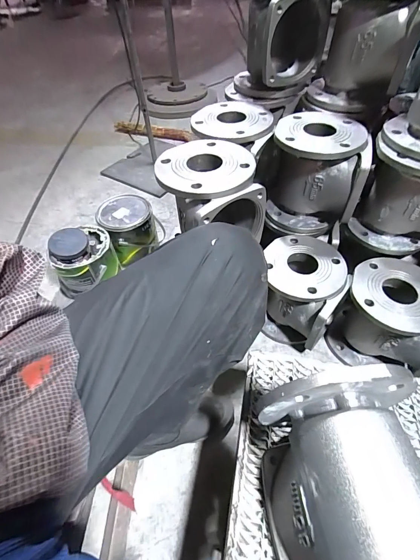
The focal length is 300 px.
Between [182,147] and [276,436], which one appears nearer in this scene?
[276,436]

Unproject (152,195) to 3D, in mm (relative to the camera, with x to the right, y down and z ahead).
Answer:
(-217, -320, 1126)

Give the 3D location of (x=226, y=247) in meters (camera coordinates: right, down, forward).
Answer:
(0.018, -0.036, 0.333)

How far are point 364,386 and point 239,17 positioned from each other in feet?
8.87

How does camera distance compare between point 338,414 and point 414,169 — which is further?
point 414,169

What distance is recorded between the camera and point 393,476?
262 millimetres

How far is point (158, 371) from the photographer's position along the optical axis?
0.31 metres

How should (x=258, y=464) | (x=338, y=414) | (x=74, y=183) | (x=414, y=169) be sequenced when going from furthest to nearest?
(x=74, y=183) > (x=414, y=169) > (x=258, y=464) > (x=338, y=414)

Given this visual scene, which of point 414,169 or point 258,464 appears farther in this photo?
point 414,169

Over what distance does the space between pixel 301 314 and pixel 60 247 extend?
58.9 cm

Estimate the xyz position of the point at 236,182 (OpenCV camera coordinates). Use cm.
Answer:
(4.3, -16.1, 49.1)

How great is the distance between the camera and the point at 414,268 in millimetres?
612

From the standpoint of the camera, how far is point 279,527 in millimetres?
340

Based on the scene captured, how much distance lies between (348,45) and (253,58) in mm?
196

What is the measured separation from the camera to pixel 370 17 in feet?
1.73

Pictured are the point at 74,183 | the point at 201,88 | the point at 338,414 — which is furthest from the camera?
the point at 201,88

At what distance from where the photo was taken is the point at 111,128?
1.43 metres

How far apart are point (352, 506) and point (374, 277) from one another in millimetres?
451

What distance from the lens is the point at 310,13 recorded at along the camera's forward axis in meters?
0.56

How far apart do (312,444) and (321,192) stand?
1.588 feet

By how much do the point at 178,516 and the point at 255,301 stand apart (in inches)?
17.77

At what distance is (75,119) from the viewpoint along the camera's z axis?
1.53 metres

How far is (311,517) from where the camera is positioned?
0.930 ft
